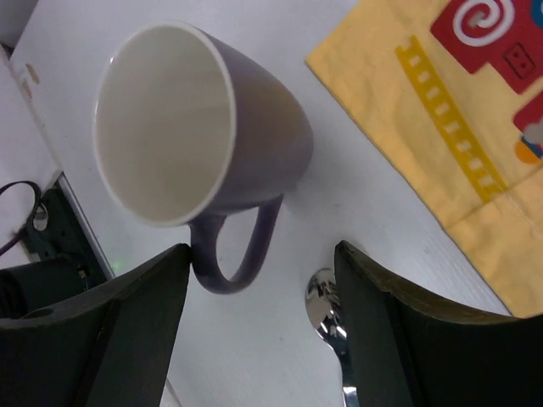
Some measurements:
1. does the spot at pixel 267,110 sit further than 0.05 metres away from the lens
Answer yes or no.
Yes.
